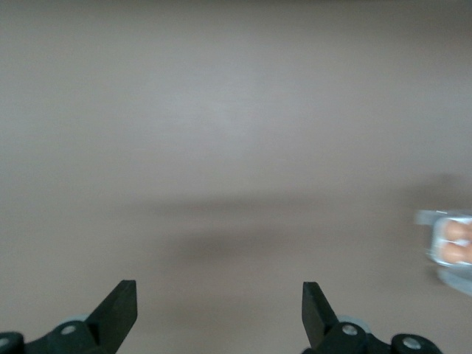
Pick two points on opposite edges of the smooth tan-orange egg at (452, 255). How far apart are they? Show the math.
Real size ≈ 3.7 cm
Endpoints: (452, 243), (452, 262)
Size in pixels = 262 - 243 = 19 px
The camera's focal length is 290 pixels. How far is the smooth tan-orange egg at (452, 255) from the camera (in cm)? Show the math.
Depth = focal length · real size / size in pixels = 290 · 3.7 / 19 = 56.5 cm
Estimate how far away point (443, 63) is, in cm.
55.6
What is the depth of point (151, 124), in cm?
54.2
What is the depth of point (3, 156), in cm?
53.6
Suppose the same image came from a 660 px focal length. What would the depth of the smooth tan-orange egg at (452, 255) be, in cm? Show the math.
Depth = focal length · real size / size in pixels = 660 · 3.7 / 19 = 128.5 cm
